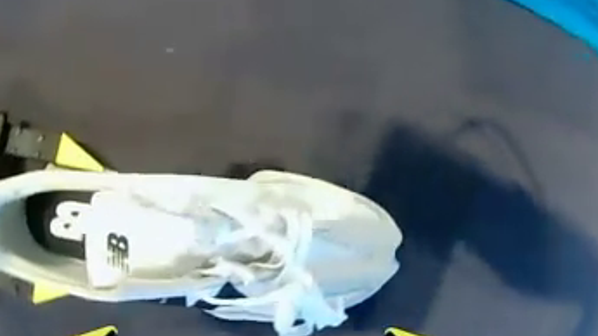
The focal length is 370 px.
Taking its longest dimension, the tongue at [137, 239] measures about 60 mm.
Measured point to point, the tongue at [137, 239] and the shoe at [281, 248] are 76 mm apart.
